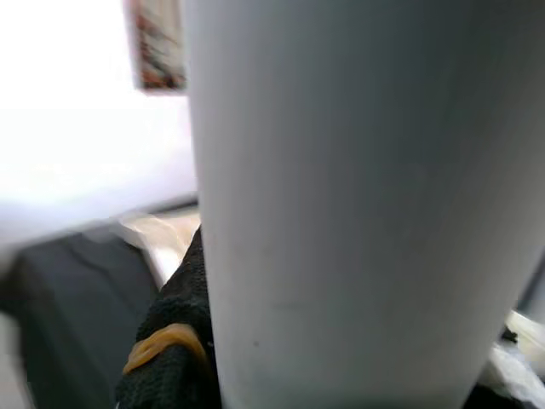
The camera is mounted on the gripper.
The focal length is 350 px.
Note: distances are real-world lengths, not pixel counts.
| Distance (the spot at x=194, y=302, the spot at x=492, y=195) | 5 cm |
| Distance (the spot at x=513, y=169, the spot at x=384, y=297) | 3 cm |
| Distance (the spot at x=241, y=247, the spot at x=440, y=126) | 4 cm |
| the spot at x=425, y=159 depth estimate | 5 cm |
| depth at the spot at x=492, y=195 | 5 cm |
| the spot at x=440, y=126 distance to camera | 5 cm |
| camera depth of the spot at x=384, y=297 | 6 cm |
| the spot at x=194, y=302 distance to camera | 7 cm |
